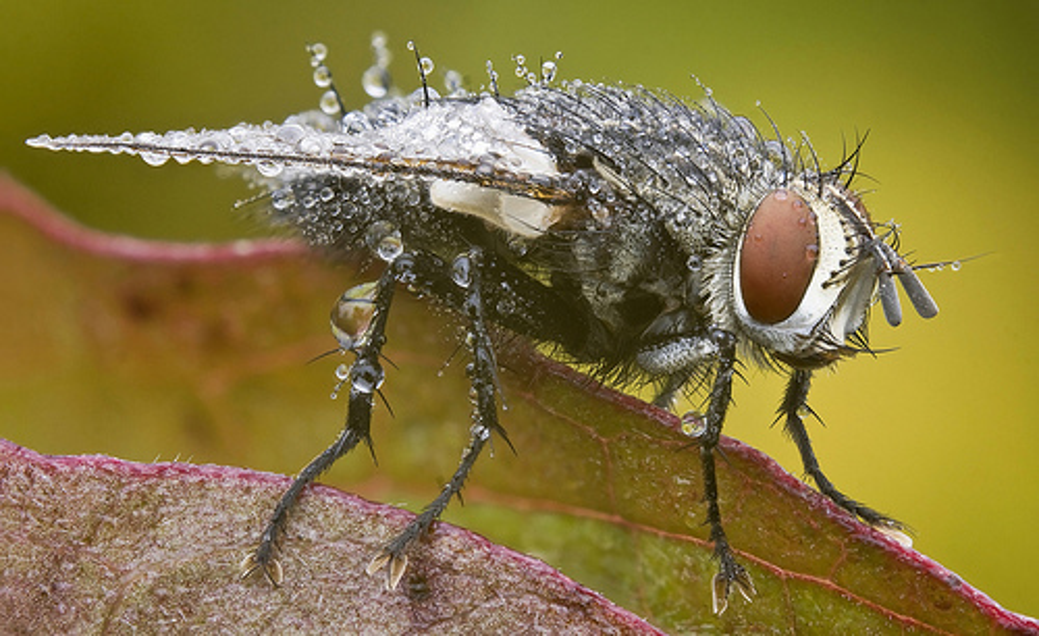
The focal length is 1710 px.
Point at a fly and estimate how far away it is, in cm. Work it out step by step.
Location: (566, 250)
Edge pixels: (30, 144), (934, 312)
Apparent size = sqrt((934 - 30)^2 + (312 - 144)^2) = 919 px
Real size: about 1.1 cm
Depth = focal length * real size / apparent size = 1710 * 1.1 / 919 = 2.0 cm
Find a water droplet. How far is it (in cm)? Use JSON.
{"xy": [354, 316], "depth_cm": 1.9}
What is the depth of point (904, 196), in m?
0.03
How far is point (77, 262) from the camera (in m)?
0.02
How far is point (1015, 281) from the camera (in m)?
0.02
